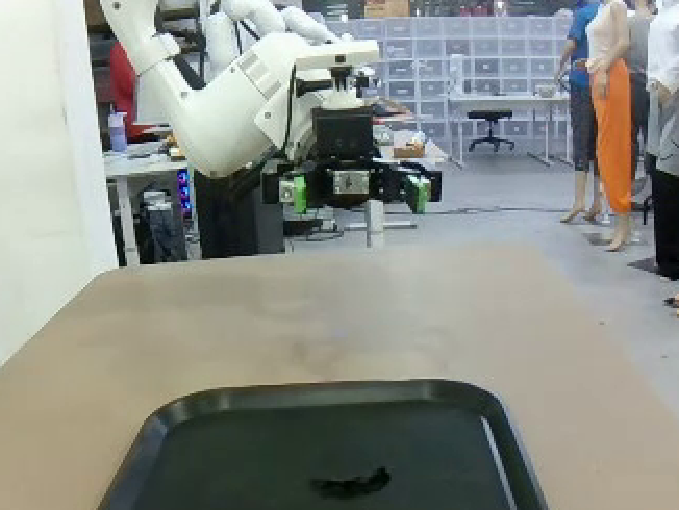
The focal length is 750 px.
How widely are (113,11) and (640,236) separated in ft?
13.436

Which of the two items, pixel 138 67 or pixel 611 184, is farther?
pixel 611 184

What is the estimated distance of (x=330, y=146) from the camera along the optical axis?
0.642 metres

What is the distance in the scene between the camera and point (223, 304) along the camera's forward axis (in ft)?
2.682

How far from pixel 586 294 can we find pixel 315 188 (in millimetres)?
2938

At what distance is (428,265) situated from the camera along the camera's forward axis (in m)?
0.910

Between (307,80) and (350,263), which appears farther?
(350,263)

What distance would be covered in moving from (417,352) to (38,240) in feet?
4.727

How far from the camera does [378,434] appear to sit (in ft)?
1.718

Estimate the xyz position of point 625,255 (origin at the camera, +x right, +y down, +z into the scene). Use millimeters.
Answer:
(1567, -24, 3891)

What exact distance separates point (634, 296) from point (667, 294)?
18.4cm

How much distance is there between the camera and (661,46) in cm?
335.5

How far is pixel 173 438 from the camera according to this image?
1.731ft

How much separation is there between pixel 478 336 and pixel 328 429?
217mm

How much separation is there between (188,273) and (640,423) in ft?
1.995

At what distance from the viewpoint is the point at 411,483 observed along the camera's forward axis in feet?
1.496

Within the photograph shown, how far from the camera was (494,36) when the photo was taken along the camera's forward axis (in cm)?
558.9

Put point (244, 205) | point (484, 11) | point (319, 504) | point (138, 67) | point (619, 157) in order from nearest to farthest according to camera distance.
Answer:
point (319, 504)
point (138, 67)
point (244, 205)
point (619, 157)
point (484, 11)

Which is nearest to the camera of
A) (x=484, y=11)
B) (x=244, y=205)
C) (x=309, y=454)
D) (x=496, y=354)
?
(x=309, y=454)

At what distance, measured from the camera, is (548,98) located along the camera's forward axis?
532.8cm

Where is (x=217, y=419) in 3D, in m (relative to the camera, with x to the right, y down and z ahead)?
(-0.092, 0.124, 0.551)

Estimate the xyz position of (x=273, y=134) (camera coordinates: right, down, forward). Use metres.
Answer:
(-0.061, -0.116, 0.705)
